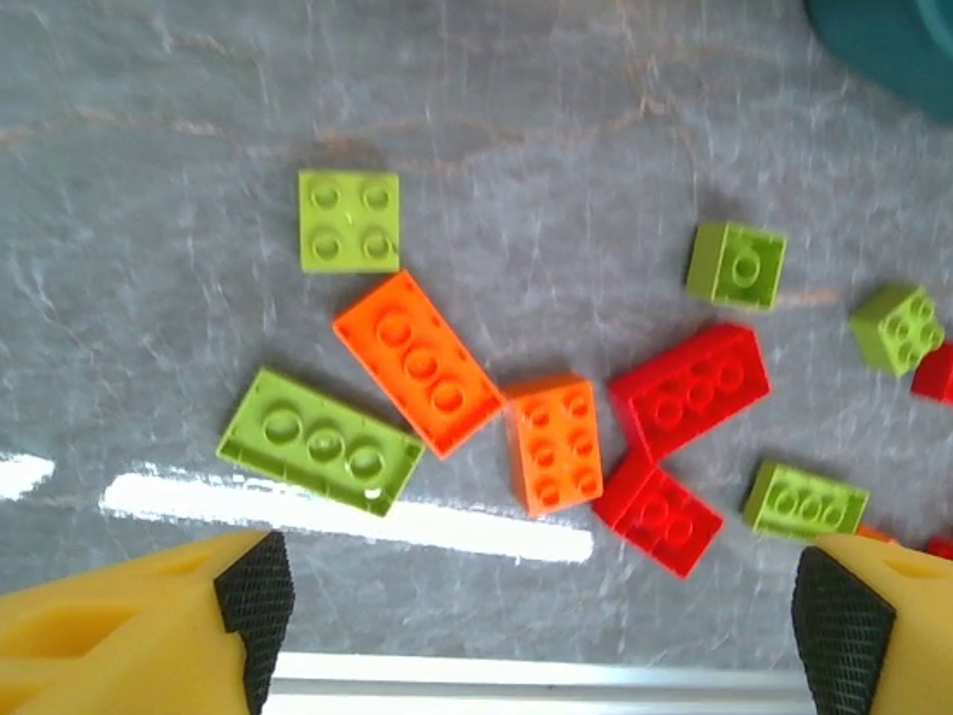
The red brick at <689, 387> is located 19 cm from the end effector's fingertips.
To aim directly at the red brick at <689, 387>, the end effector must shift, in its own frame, down.
